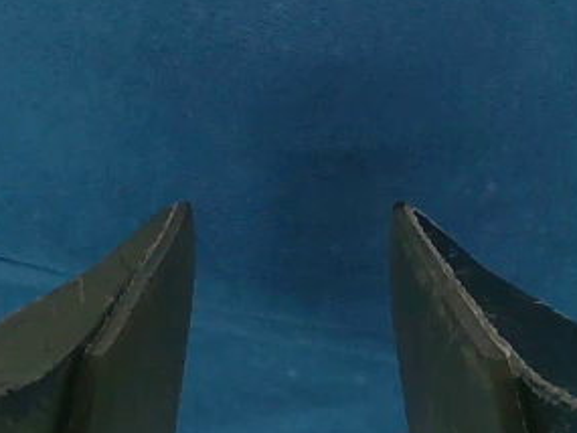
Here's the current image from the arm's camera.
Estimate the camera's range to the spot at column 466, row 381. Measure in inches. 3.4
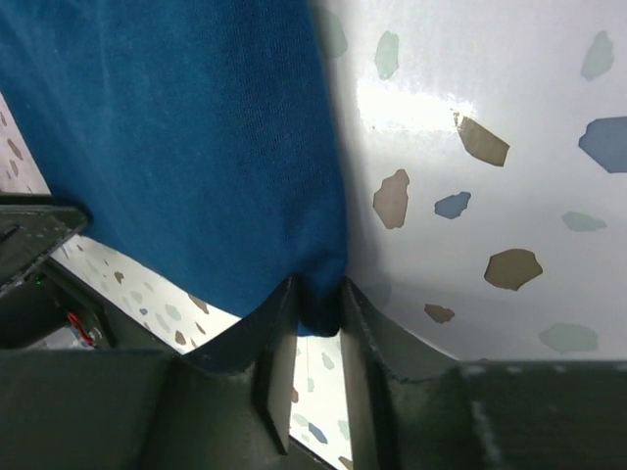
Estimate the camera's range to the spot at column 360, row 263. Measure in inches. 5.6
